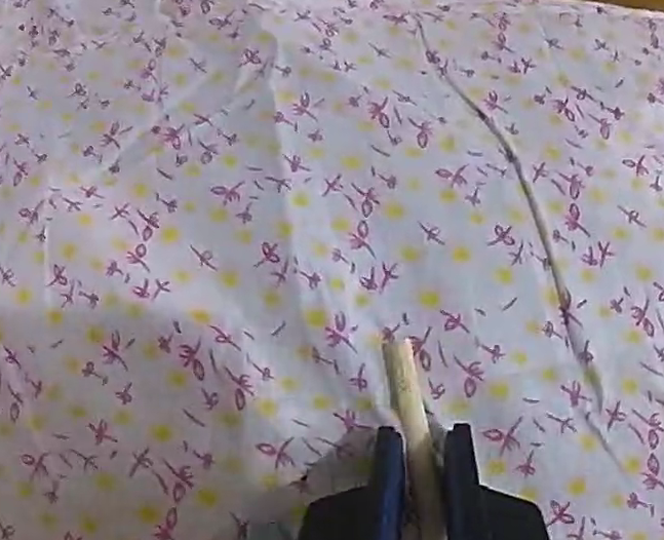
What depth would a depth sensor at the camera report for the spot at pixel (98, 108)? From where the picture was taken, the spot at pixel (98, 108) is about 6.8 inches away.
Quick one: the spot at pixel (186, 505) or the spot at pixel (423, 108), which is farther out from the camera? Of the pair the spot at pixel (423, 108) and the spot at pixel (186, 505), the one farther out is the spot at pixel (423, 108).
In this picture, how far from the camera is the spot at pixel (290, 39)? The scene depth at the spot at pixel (290, 39) is 7.2 inches.
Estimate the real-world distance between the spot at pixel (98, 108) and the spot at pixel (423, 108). The distance from the spot at pixel (98, 108) to the spot at pixel (423, 108) is 3.7 inches.
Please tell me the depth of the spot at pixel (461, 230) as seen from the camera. Seen from the camera, the spot at pixel (461, 230) lies at a depth of 5.9 inches.
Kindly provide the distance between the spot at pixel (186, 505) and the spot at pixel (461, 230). The real-world distance between the spot at pixel (186, 505) and the spot at pixel (461, 230) is approximately 3.5 inches.
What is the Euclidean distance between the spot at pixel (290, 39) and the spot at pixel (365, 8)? Between the spot at pixel (290, 39) and the spot at pixel (365, 8), the distance is 1.1 inches.
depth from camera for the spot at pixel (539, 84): The camera is separated from the spot at pixel (539, 84) by 6.8 inches.
